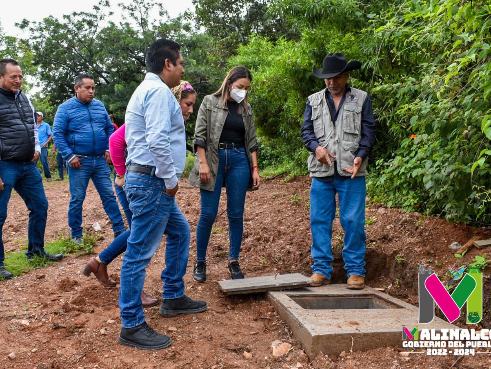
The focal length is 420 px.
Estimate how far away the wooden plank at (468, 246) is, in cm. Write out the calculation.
Endpoints: (458, 253), (478, 236)
Physical size ≈ 22.8 cm
Size in pixels = √((478 − 458)² + (253 − 236)²) = 26 px
Distance from the camera = focal length × physical size / size in pixels = 420 × 22.8 / 26 = 368.3 cm
